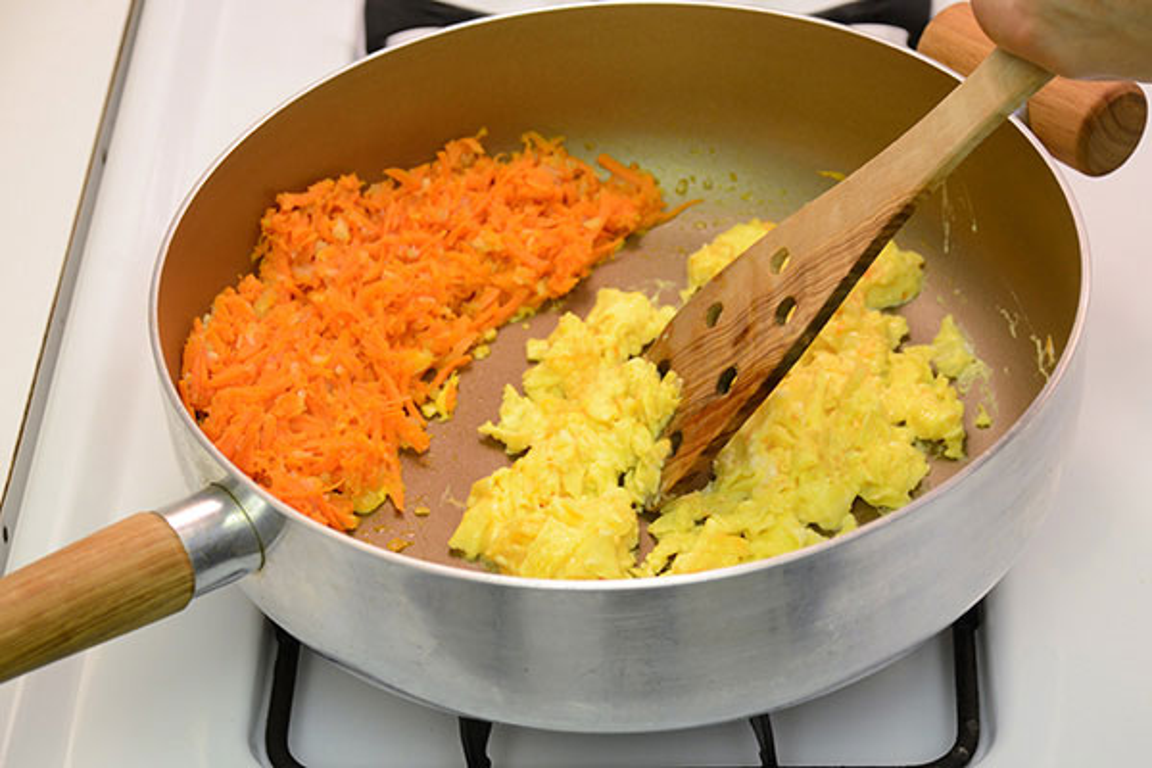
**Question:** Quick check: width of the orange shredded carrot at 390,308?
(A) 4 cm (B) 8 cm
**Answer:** (B)

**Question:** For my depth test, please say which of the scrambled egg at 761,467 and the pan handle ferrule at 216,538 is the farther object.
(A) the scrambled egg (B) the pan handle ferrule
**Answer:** (A)

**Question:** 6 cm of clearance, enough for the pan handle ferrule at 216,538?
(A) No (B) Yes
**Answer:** (B)

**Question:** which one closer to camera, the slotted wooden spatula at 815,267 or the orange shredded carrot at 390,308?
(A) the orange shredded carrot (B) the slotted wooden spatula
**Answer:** (B)

